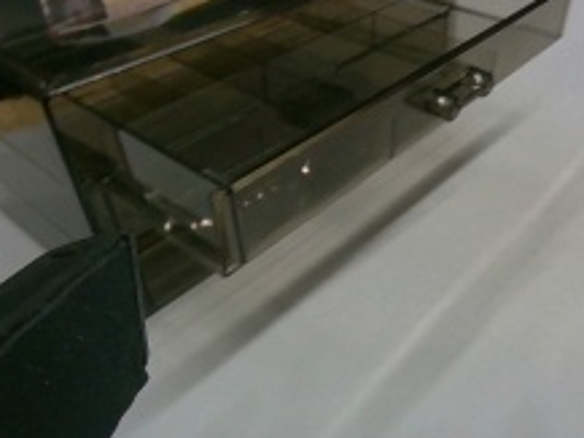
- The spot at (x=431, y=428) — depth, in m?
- 0.202m
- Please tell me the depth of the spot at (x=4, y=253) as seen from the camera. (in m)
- 0.304m
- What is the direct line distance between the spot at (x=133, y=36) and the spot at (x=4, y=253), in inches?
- 4.9in
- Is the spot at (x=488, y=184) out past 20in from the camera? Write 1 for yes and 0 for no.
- 0
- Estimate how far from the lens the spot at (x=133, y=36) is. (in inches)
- 12.3in
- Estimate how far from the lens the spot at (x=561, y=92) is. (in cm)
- 38.7cm
